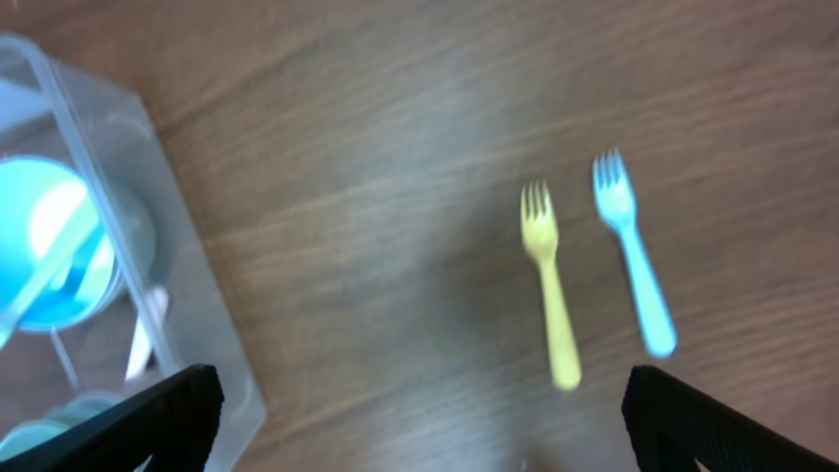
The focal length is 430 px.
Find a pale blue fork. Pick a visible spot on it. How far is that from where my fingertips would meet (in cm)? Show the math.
Where the fingertips would meet: at (414, 390), depth ≈ 9.5 cm
Pale blue fork: at (612, 188), depth ≈ 31.2 cm
Forward = object depth - fingertip depth = 31.2 - 9.5 = 21.7 cm
Right of the fingertips ≈ 14.5 cm
Down from the fingertips ≈ -6.9 cm
Total distance = √(forward² + right² + down²) = √(21.7² + 14.5² + (-6.9)²) = 27.0 cm
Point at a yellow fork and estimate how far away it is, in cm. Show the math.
Pixel: (540, 234)
Edge pixels: (532, 184), (566, 388)
Size in pixels = √((566 - 532)² + (388 - 184)²) = 207 px
True size ≈ 16.0 cm
Depth = focal length · true size / size in pixels = 430 · 16.0 / 207 = 33.2 cm
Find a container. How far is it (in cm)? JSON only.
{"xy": [74, 119], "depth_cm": 25.3}
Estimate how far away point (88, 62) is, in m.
0.347
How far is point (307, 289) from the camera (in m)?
0.350
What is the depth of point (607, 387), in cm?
33.5
